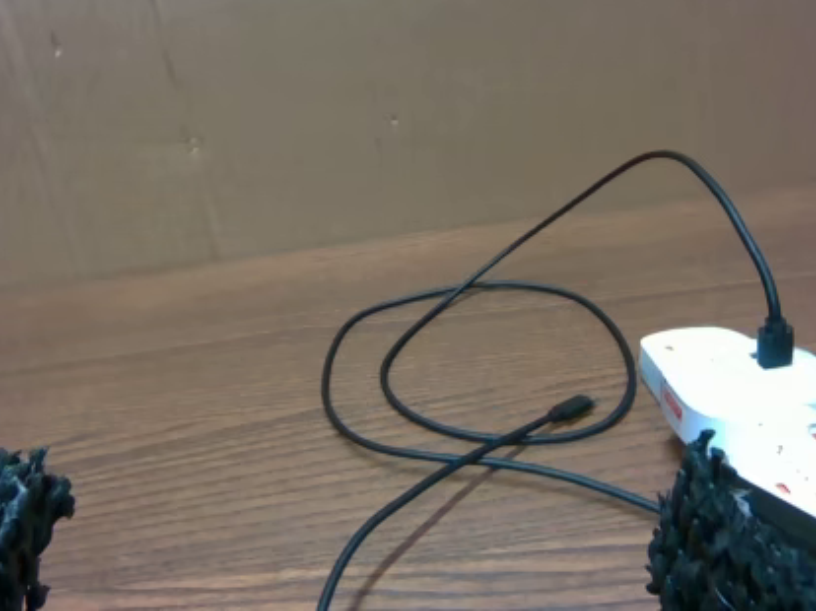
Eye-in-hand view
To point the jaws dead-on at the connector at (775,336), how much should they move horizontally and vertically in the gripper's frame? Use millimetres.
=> right: 182, down: 79
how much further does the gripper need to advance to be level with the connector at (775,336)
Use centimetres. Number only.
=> 17.0
